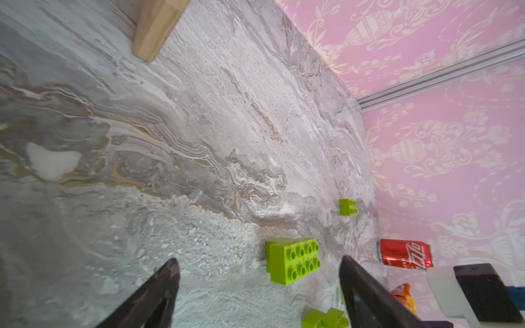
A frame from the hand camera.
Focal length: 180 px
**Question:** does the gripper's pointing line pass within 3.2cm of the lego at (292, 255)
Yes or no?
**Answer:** No

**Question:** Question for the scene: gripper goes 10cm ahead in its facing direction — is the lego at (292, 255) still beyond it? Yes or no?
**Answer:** No

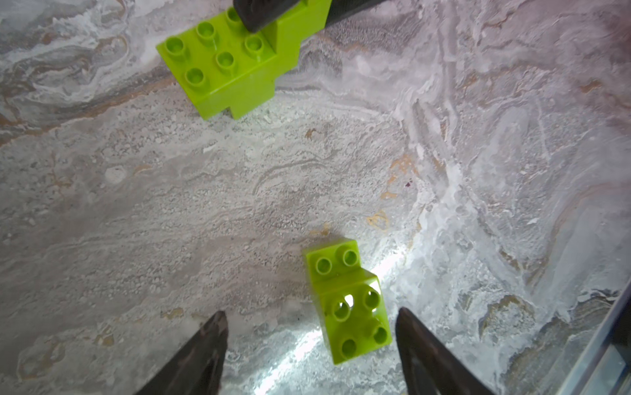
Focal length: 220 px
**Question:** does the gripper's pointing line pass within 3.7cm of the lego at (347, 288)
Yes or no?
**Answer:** Yes

